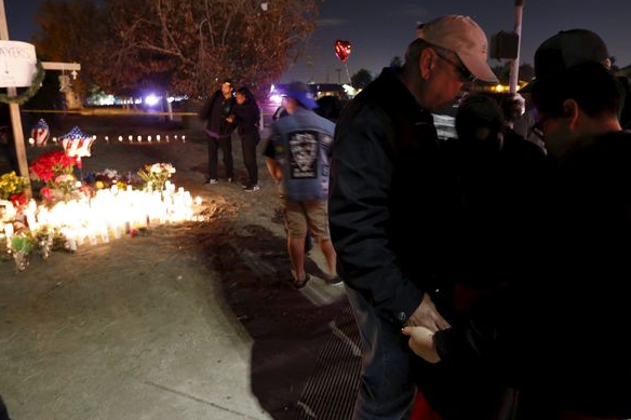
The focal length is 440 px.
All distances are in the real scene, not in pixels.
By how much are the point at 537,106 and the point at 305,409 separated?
234 centimetres

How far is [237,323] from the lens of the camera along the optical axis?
4022 millimetres

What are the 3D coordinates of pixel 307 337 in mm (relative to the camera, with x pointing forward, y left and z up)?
(3789, 64, -1074)

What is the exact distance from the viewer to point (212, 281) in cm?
487

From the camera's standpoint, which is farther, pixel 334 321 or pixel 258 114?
pixel 258 114

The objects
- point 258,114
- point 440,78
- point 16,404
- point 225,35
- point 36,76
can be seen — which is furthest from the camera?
point 225,35

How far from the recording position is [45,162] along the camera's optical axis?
660cm

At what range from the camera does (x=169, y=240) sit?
609cm

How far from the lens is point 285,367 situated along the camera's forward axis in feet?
11.1

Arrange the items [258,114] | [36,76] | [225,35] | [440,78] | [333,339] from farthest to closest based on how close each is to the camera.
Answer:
[225,35], [258,114], [36,76], [333,339], [440,78]

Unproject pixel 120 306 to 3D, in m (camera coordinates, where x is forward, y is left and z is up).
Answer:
(4.33, 1.86, -0.91)

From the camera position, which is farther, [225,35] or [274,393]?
[225,35]

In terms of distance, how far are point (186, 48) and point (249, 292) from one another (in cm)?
1250

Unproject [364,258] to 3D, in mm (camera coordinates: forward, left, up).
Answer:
(1812, -205, -198)

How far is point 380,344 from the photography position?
2.03 metres

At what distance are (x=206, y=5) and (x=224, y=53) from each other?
156 centimetres

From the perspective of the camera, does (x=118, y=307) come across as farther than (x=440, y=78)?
Yes

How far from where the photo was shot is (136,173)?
1002 centimetres

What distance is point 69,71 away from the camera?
25.7 ft

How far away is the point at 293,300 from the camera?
4425 millimetres

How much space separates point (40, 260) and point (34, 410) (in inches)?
115

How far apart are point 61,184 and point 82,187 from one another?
374 mm

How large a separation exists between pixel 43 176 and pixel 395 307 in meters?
6.49
